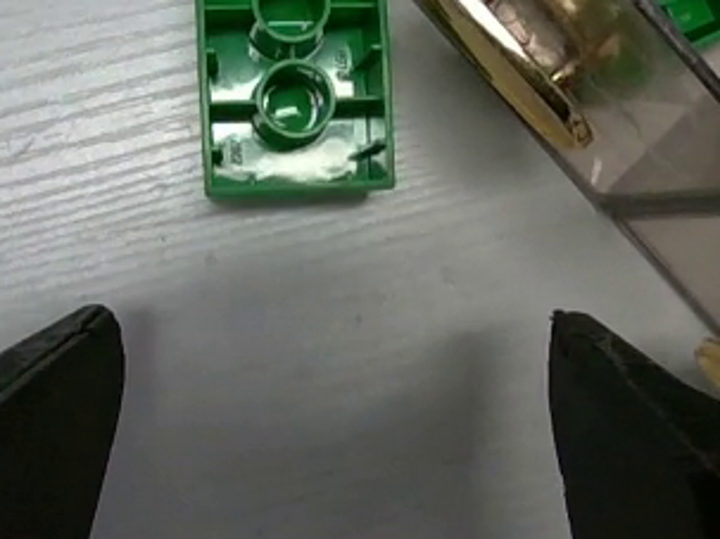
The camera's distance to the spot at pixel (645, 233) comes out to 179 mm.
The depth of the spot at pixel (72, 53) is 169 mm.
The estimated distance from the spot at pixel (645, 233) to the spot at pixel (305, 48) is 74 mm.
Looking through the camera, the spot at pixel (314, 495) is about 179 mm away.
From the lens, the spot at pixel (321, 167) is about 163 mm away.
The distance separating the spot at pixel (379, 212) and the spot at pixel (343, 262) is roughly 12 mm.
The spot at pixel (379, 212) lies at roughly 179 mm from the camera.
